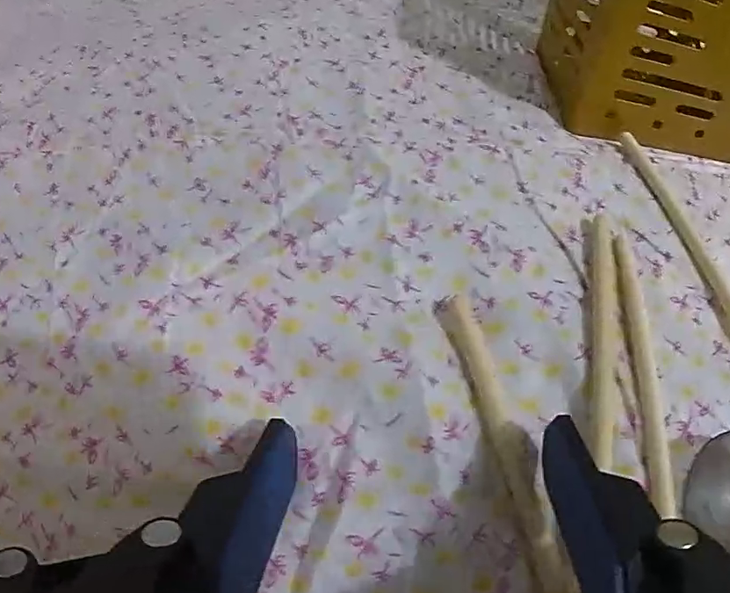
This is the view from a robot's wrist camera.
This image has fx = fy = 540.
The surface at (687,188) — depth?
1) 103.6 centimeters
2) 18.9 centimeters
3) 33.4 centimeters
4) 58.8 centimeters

2)

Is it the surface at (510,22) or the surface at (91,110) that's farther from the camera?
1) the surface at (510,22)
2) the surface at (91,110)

1)

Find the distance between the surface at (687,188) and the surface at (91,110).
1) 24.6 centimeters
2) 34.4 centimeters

1)

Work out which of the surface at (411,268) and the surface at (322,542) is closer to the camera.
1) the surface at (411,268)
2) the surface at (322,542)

2)

